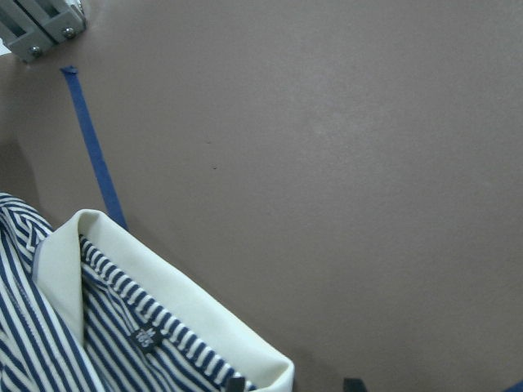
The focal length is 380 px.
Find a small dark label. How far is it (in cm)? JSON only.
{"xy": [148, 336], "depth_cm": 20.6}
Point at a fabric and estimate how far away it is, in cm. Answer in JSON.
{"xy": [100, 316], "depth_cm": 22.2}
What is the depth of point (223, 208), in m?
0.24
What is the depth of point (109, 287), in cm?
22.5
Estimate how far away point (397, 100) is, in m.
0.24
